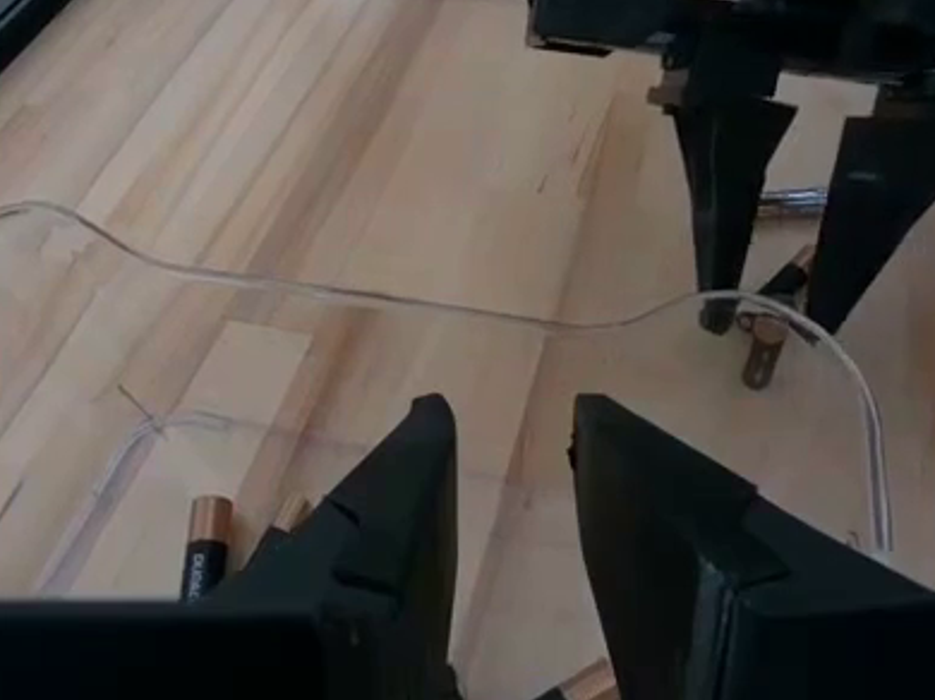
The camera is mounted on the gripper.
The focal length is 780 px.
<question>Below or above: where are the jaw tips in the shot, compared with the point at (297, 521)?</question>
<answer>above</answer>
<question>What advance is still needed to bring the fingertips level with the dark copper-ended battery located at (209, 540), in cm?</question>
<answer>12</answer>
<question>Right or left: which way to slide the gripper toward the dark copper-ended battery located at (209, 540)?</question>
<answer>left</answer>
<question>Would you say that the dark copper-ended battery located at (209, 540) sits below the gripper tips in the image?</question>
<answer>yes</answer>
